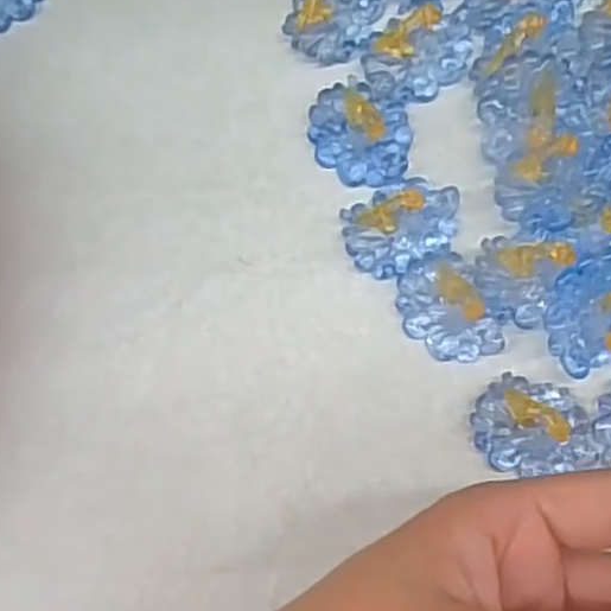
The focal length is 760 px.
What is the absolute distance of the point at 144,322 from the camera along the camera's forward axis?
0.868ft

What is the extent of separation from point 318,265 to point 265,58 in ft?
0.249

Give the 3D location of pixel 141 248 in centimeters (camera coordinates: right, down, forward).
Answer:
(-5.7, -1.9, 27.1)

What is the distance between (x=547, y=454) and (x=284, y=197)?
0.122 meters

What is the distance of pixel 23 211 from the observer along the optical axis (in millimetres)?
282

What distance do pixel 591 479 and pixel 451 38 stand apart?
0.161 meters

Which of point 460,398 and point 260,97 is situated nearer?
point 460,398

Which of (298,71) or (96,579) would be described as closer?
(96,579)

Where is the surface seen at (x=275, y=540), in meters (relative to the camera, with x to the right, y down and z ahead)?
(-0.010, 0.076, 0.236)

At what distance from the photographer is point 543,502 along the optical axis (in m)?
0.160

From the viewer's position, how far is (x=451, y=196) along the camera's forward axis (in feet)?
0.813

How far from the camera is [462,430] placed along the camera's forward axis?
0.236 metres

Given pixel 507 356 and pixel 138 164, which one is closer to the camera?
pixel 507 356

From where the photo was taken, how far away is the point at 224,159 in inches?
10.69

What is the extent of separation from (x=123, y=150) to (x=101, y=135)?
0.035 feet

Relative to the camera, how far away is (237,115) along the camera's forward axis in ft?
0.900

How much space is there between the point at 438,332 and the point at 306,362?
0.144 ft

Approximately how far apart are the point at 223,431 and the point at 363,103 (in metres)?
0.117

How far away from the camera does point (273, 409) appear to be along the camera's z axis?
0.247 metres

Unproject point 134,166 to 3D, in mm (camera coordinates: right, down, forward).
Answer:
(-60, -47, 279)

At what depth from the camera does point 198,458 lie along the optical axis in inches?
9.77
